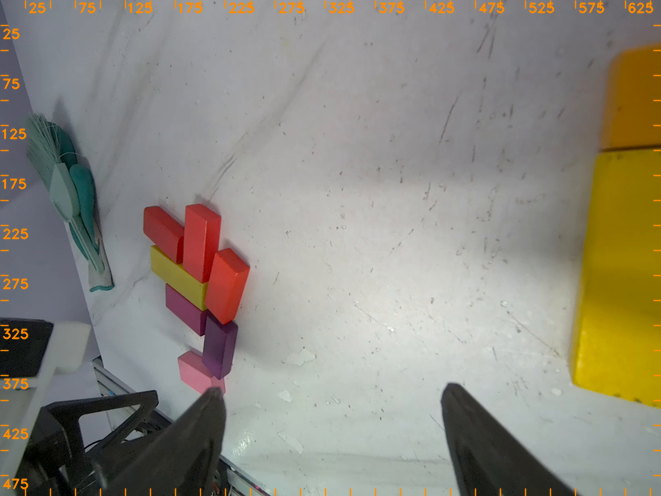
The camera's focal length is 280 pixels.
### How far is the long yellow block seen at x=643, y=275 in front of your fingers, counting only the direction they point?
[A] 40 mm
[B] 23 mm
[B]

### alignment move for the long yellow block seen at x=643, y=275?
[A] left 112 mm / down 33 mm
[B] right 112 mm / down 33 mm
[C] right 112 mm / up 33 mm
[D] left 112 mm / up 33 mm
[C]

